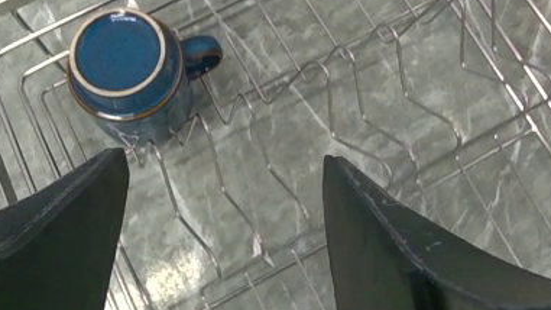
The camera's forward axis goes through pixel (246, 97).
what's the x/y/z offset of the mug from the fingertips in cm? camera axes: x forward, y left, z up 13.8, 5.3, 2.9
